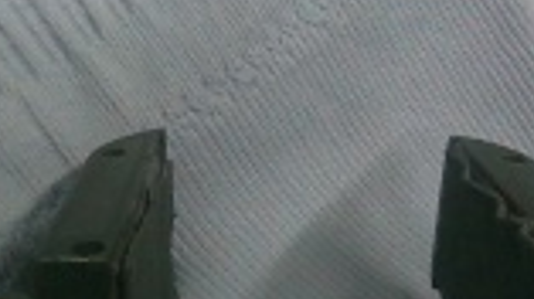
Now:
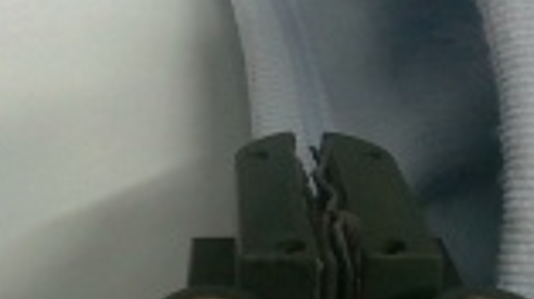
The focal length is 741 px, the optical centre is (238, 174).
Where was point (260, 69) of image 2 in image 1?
out of view
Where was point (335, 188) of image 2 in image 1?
on the gripper
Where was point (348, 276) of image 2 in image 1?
on the gripper
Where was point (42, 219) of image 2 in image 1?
out of view
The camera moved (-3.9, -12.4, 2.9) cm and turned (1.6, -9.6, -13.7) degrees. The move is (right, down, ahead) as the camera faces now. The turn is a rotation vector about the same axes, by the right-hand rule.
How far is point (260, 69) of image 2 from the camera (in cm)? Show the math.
Match in image 1: out of view, so can't triangulate
Estimated depth ≈ 14.0 cm
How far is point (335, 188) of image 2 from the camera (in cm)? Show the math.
Match in image 1: it moves with the camera, so can't triangulate
Estimated depth ≈ 9.8 cm
